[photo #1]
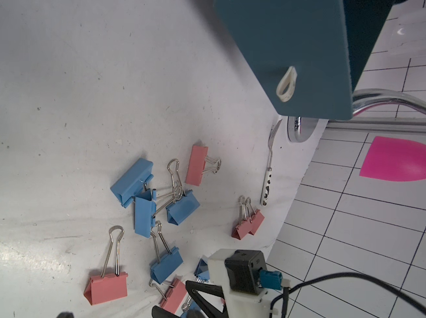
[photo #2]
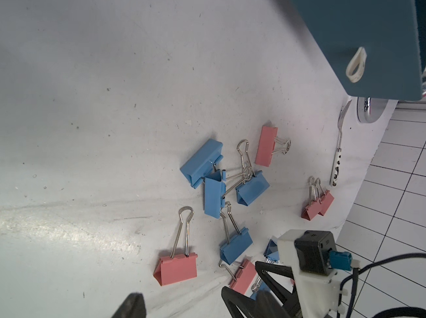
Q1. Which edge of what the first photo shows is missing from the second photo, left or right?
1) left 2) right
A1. 2)

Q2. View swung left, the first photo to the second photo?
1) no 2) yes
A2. 2)

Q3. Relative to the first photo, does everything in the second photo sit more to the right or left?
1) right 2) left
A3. 1)

